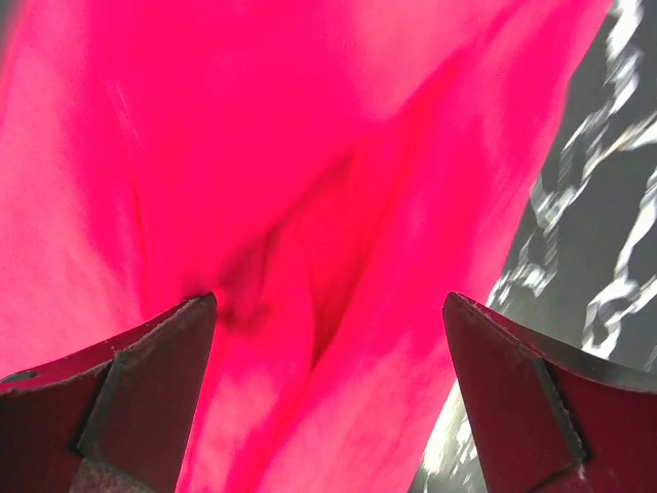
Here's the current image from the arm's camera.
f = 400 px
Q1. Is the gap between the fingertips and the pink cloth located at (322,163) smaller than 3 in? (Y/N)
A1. Y.

